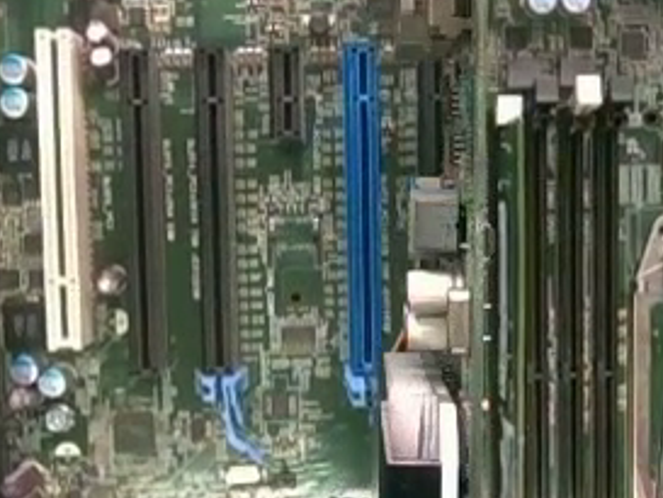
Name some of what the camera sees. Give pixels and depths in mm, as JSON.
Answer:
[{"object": "motherboard", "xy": [285, 256], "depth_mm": 273}]

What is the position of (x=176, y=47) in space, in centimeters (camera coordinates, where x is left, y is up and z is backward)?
(4.3, 5.6, -27.0)

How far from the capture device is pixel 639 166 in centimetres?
27.0

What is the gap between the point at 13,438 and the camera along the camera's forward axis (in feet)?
0.906

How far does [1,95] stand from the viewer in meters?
0.264

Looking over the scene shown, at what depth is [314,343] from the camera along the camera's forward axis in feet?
0.904

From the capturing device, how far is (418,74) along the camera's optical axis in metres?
0.268

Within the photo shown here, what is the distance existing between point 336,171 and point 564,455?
105 mm

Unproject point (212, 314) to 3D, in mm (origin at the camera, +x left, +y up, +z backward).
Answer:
(33, -18, -269)

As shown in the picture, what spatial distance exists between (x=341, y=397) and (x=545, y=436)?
0.060 m

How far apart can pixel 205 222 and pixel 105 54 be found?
0.173ft

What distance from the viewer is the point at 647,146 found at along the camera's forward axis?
0.885 feet

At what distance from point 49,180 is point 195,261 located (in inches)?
1.77

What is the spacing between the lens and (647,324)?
0.893 ft

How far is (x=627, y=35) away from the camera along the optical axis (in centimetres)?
26.7
